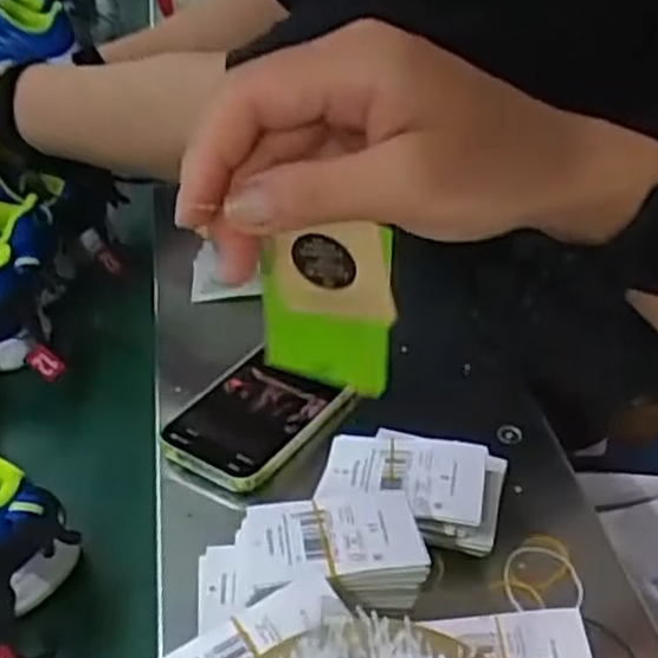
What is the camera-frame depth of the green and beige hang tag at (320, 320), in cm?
29.3
